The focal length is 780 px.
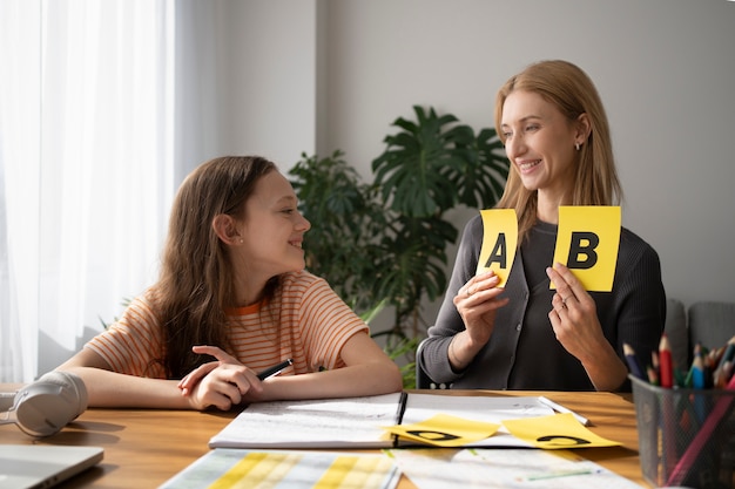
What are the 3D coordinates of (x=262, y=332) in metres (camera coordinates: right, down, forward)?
(-0.23, 0.19, 1.71)

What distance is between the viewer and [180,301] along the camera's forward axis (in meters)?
1.66

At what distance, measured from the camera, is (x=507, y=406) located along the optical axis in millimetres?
1344

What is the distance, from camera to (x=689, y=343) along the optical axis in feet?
12.4

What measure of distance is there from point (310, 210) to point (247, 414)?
9.13 feet

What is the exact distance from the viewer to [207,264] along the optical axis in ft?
5.55

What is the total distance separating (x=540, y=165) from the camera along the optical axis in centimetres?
194

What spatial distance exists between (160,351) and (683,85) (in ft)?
11.1

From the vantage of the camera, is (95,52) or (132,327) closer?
(132,327)

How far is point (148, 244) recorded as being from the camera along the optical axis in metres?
3.35

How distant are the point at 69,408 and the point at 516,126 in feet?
4.13

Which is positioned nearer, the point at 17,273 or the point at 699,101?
the point at 17,273

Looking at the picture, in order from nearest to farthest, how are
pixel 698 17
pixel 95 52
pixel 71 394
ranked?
pixel 71 394, pixel 95 52, pixel 698 17

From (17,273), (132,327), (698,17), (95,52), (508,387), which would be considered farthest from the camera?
(698,17)

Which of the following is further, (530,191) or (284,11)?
(284,11)

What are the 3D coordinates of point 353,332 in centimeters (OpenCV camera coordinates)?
(-3, 18, 162)

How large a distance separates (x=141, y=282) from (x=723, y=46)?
124 inches

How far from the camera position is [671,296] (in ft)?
13.7

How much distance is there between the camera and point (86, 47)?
2.83 meters

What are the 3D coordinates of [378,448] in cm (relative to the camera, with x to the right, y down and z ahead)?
(2, 28, 109)

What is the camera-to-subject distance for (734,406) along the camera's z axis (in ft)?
2.90

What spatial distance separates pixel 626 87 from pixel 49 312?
10.1ft

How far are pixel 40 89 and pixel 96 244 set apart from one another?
0.70 metres
